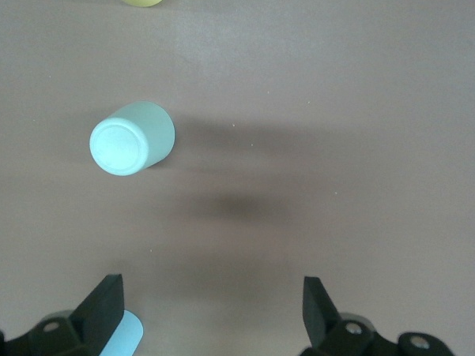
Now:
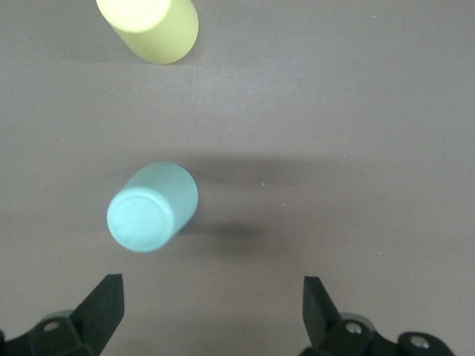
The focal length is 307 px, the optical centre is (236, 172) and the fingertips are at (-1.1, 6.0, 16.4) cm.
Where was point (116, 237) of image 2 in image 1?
[97, 161]
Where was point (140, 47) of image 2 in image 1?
out of view
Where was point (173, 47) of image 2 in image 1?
out of view
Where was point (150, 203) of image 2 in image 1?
[127, 133]
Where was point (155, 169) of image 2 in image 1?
[135, 106]
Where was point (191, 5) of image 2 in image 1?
out of view
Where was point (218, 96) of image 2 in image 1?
[194, 41]
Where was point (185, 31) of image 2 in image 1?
out of view
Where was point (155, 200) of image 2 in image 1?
[132, 130]
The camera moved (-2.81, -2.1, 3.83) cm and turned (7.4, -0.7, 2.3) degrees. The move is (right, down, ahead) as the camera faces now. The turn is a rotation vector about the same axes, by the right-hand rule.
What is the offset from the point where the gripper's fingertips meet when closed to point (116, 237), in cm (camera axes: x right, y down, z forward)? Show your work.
In image 1: (97, 161)
Lens distortion: small
Without the rotation = (97, 161) rotated by (-7.4, 0.7, -2.3) degrees = (101, 206)
Shift in y = 206 - 237 = -31 px
Pixels from centre = 206 - 172 = 34 px
Depth = (focal length * move down - pixels from centre * move ahead) / shift = (307 * (-2.1) - 34 * 3.83) / (-31) = (-644.7 - 130.22) / (-31) = -774.92 / (-31) = 25.0 cm
Right of the camera ≈ -9.9 cm
Down from the camera ≈ 5.4 cm
From the fingertips = (right, down, depth) - fingertips = (-9.9, 5.4, 25.0) - (-1.1, 6.0, 16.4) = (-8.8, -0.6, 8.6) cm
Between the fingers? no
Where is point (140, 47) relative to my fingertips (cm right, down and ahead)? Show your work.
In image 1: out of view, so can't triangulate
Depth ≈ 26.3 cm
Right of the camera = (x - centre x) * depth / focal length = (140 - 236) * 26.3 / 307 = -8.2 cm
Down from the camera = (y - centre y) * depth / focal length = (47 - 172) * 26.3 / 307 = -10.7 cm
From the fingertips = (right, down, depth) - fingertips = (-8.2, -10.7, 26.3) - (-1.1, 6.0, 16.4) = (-7.1, -16.7, 9.9) cm
Between the fingers? no
